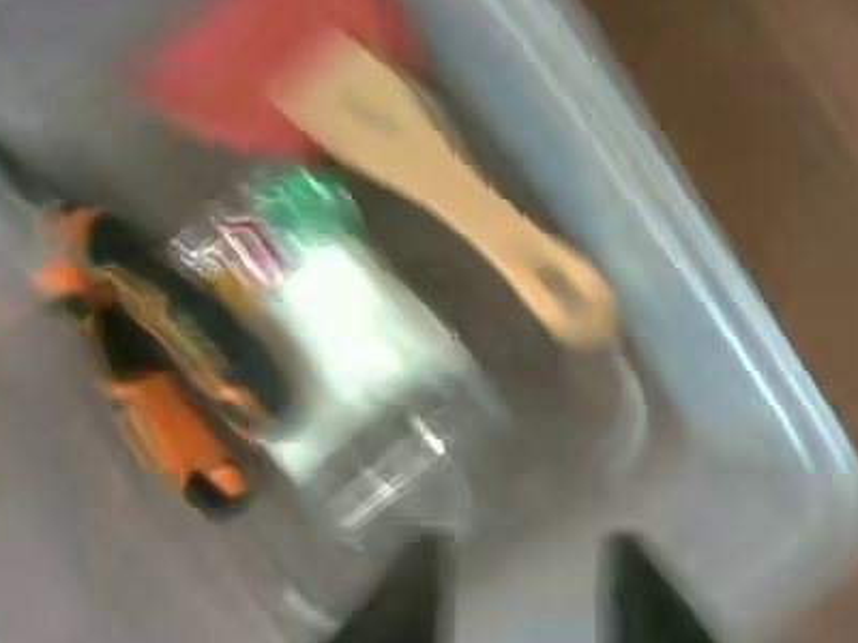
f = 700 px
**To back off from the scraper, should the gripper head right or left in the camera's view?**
right

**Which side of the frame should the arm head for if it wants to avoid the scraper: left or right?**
right

